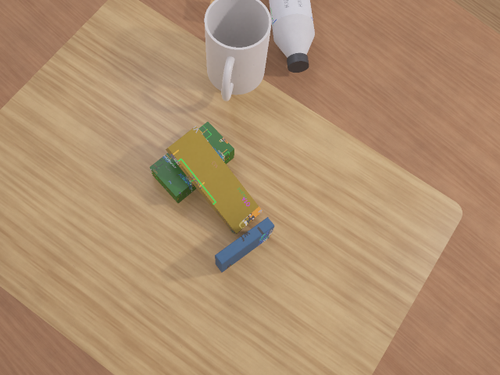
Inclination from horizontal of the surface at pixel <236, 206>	22 deg
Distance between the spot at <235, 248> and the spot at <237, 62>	24 cm
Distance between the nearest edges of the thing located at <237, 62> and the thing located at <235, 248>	17 cm
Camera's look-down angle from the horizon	71 deg
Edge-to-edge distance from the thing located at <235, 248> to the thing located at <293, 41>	23 cm
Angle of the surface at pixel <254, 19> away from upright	0 deg
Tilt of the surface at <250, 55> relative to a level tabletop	90 deg
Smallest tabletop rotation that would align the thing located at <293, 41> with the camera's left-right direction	85 deg
